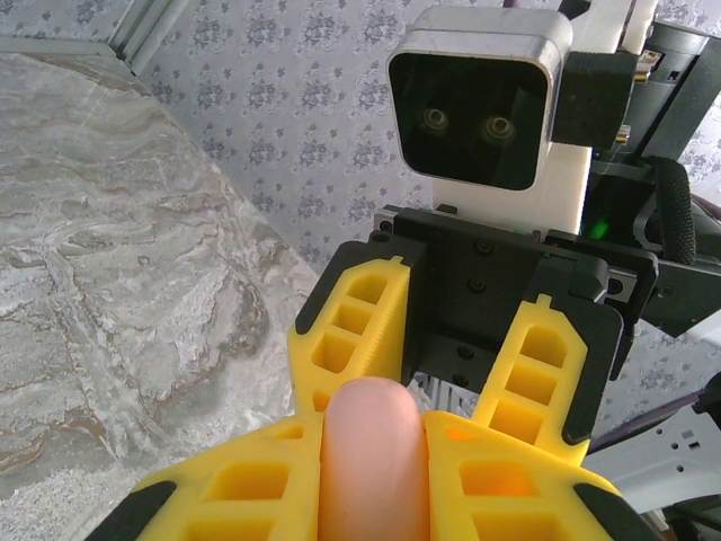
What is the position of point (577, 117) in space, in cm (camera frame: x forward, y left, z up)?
(11.1, -5.3, 3.9)

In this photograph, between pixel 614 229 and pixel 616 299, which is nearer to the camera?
pixel 616 299

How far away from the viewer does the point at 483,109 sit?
117mm

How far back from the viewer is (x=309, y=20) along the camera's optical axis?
61.5 centimetres

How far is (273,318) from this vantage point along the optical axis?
21.85 inches

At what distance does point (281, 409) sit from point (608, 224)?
38.0 cm

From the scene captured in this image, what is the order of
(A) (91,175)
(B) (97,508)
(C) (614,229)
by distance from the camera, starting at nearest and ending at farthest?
(C) (614,229) < (B) (97,508) < (A) (91,175)

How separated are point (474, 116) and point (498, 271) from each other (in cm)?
5.3

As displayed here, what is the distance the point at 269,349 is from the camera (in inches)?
20.50

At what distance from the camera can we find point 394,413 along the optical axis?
80 mm

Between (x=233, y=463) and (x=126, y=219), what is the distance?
1.542ft

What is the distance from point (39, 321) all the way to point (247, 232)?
0.301m

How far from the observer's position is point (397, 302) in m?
0.134

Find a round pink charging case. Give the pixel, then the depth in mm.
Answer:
(374, 461), 73 mm

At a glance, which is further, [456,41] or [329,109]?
[329,109]

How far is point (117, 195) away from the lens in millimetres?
476

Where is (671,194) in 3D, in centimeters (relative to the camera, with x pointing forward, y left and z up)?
(18.7, -13.1, 3.3)

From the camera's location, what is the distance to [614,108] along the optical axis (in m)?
0.107
